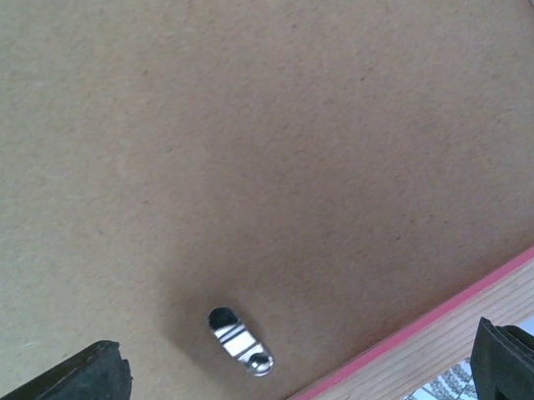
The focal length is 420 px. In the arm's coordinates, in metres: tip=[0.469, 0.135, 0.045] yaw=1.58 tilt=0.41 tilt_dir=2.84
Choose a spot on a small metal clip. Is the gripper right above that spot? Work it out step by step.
Small metal clip: at (246, 349)
Where the gripper would land: (291, 326)
Gap right in the image ~ -0.013 m
Gap up in the image ~ -0.006 m
Image right, in the arm's axes = (cos(yaw), sin(yaw)) = (cos(1.58), sin(1.58)) = (-0.009, 1.000)
Image up, in the arm's axes = (-sin(yaw), cos(yaw)) = (-1.000, -0.009)
Move = gap right * image right + gap up * image up = -0.013 * (-0.009, 1.000) + (-0.006) * (-1.000, -0.009) = (0.006, -0.013) m
Goal = tip + move = (0.469, 0.135) + (0.006, -0.013) = (0.475, 0.122) m
Length of the move = sqrt(0.006**2 + (-0.013)**2) = 0.014 m
Lined up (within 0.02 m)? 0.014 < 0.02, so yes
